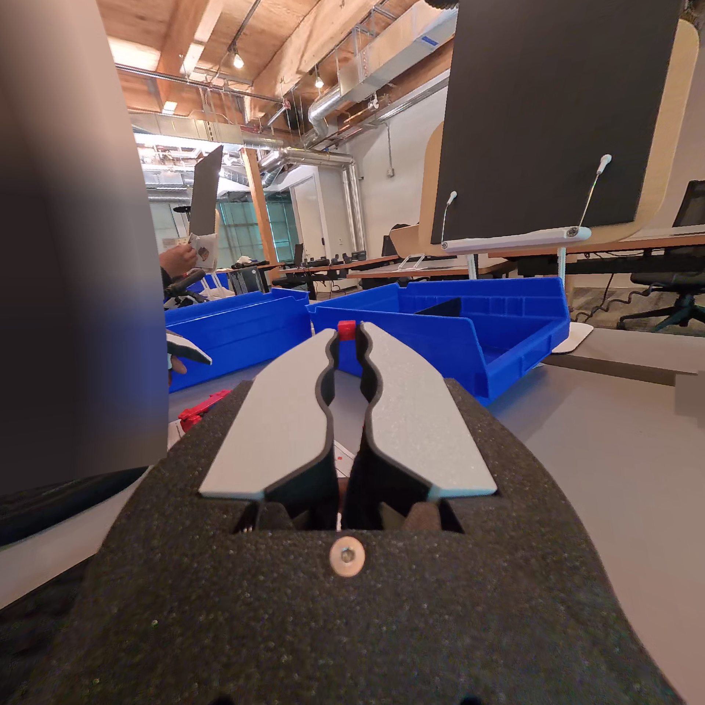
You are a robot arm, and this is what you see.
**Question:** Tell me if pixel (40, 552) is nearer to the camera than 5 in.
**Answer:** No.

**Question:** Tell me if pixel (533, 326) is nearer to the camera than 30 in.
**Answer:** Yes.

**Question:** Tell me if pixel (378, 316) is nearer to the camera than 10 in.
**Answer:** No.

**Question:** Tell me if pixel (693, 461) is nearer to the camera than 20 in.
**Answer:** Yes.

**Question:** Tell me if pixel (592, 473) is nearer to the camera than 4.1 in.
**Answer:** No.

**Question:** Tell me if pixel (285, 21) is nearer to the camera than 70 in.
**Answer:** No.

